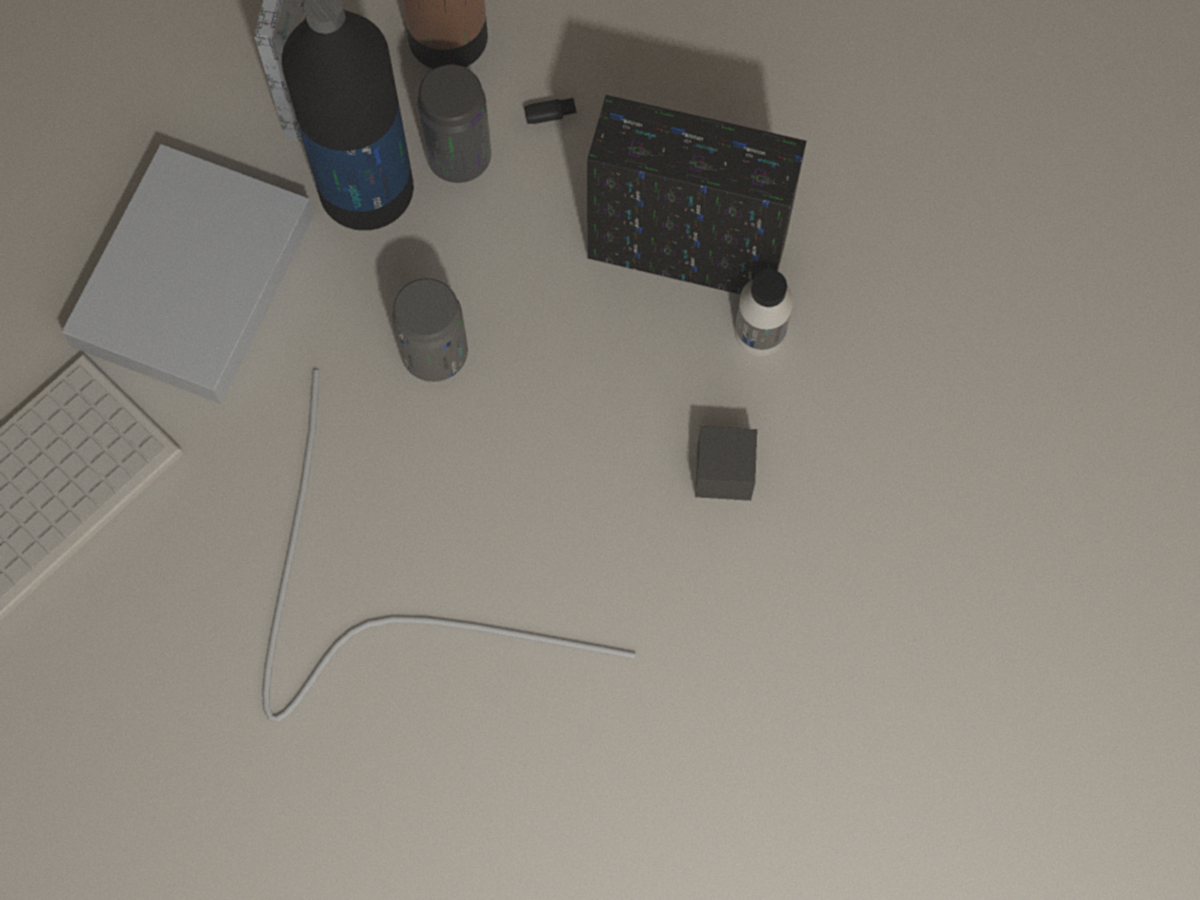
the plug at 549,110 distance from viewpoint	1.86m
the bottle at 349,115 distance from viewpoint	1.63m
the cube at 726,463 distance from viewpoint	1.71m
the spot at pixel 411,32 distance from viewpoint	1.85m
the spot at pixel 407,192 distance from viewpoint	1.82m
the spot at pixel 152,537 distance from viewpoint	1.74m
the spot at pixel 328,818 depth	1.66m
